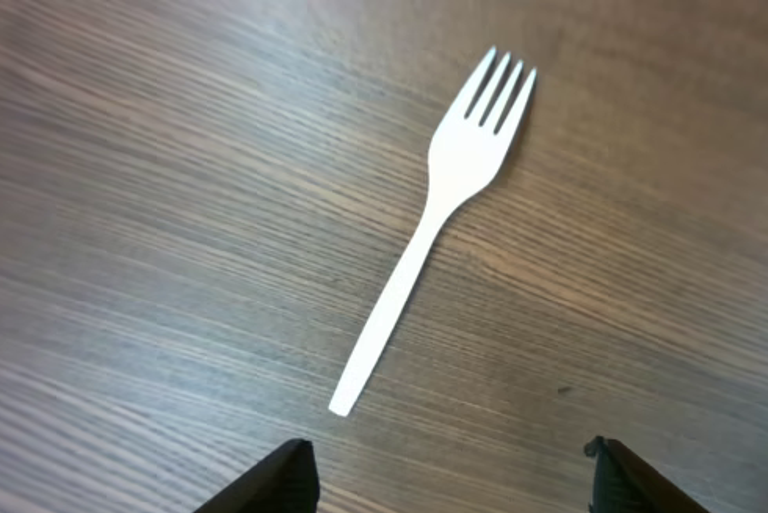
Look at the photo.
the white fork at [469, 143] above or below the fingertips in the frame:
above
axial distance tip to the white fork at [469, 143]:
13 cm
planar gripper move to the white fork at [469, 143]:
right 0 cm, up 4 cm
